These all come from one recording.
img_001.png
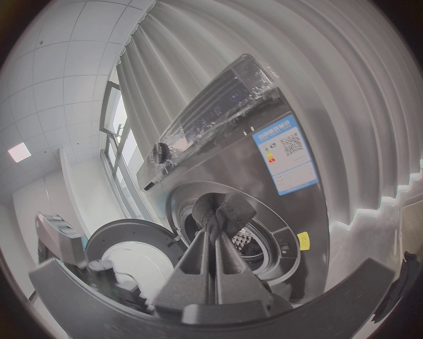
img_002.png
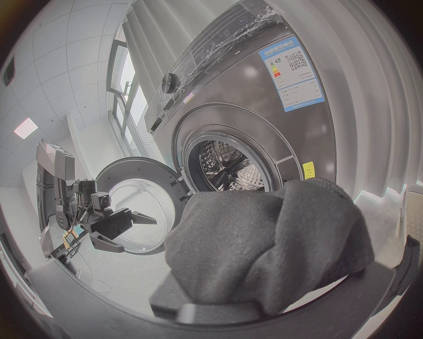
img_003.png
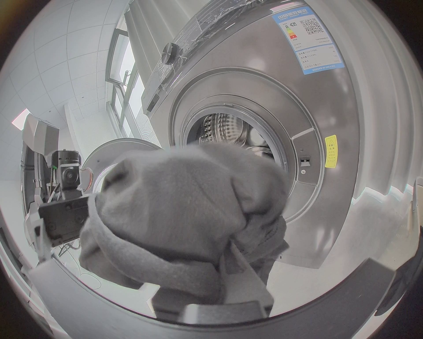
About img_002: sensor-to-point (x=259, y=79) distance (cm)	15.0
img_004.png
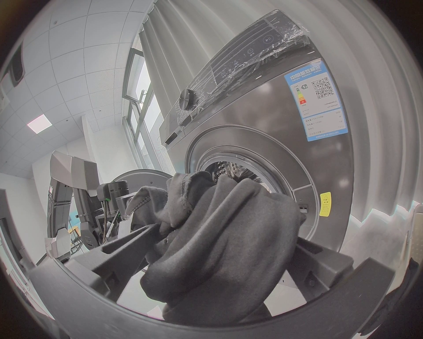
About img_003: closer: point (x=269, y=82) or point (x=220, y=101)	point (x=269, y=82)
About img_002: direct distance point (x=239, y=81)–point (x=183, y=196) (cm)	43.6
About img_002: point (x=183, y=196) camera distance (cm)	47.0
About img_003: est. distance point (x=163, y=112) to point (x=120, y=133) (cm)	376.8
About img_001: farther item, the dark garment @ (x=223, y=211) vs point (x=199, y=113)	point (x=199, y=113)
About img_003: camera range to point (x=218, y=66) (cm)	16.9
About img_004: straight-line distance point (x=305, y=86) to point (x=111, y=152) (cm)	426.5
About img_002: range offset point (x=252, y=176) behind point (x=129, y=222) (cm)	40.5
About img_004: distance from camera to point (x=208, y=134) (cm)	29.6
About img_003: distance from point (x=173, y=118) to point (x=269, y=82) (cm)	28.6
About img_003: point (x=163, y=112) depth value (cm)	34.2
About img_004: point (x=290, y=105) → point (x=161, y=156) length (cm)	259.8
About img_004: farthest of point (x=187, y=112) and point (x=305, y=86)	point (x=187, y=112)
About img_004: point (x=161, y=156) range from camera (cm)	241.9
